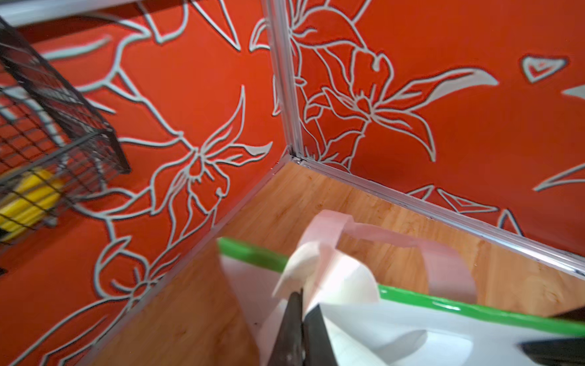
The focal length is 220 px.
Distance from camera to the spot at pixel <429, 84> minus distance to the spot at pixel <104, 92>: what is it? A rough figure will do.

The spot at pixel <429, 84> is farther by 79 millimeters.

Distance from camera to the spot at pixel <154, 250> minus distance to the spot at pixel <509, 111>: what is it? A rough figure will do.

The spot at pixel <154, 250> is farther by 97 millimeters.

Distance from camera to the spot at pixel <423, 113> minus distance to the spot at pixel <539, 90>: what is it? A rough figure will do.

The spot at pixel <423, 113> is farther by 112 millimeters.

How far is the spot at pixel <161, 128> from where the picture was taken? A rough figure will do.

The spot at pixel <161, 128> sits about 365 millimeters away.

